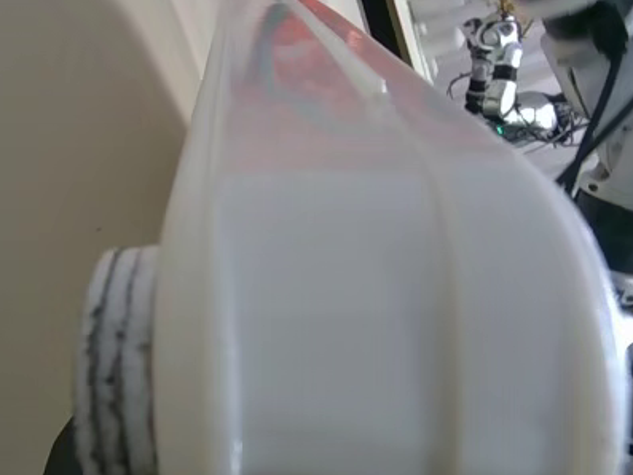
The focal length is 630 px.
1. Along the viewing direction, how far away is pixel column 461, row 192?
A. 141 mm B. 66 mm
B
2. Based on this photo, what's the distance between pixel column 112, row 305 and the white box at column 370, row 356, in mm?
25 mm.
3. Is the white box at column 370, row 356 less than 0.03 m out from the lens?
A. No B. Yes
A
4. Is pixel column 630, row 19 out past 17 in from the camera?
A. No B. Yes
A
